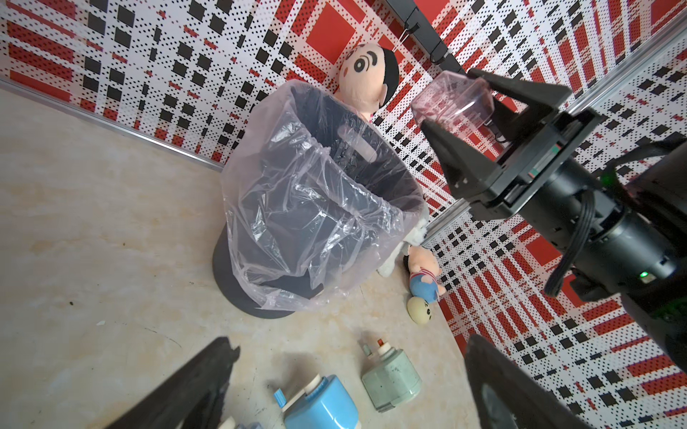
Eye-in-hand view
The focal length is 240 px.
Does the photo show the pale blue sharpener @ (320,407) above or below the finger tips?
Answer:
Below.
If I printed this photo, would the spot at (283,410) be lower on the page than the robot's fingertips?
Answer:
Yes.
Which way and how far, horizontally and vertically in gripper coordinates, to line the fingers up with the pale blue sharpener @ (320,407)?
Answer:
Left 3.2 centimetres and down 24.1 centimetres.
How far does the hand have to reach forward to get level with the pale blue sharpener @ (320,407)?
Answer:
9.8 centimetres.
